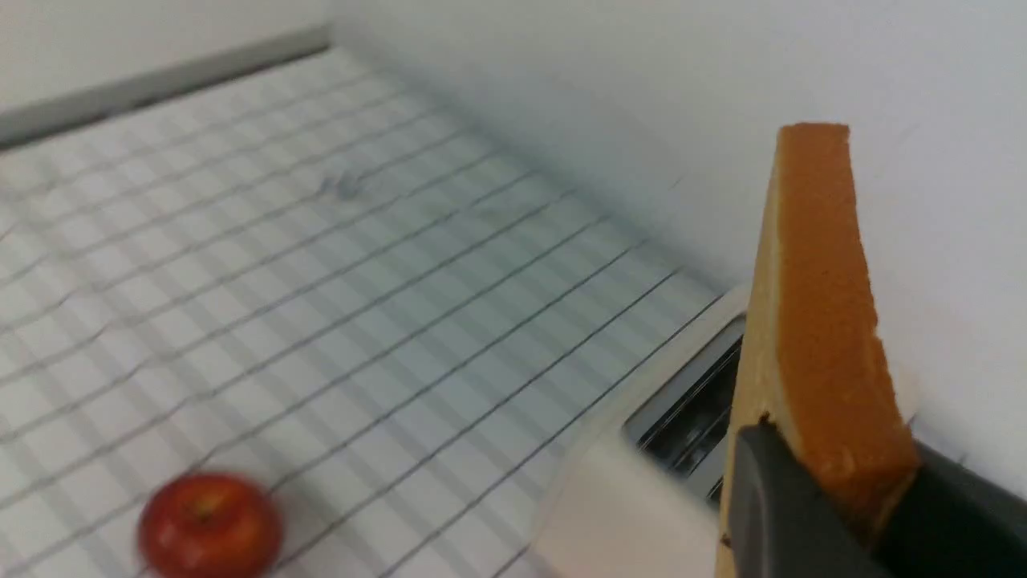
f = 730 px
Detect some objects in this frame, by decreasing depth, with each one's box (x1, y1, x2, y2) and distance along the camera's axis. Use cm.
- red tomato: [137, 473, 283, 578]; 40.9 cm
- white toaster: [533, 286, 749, 578]; 36.0 cm

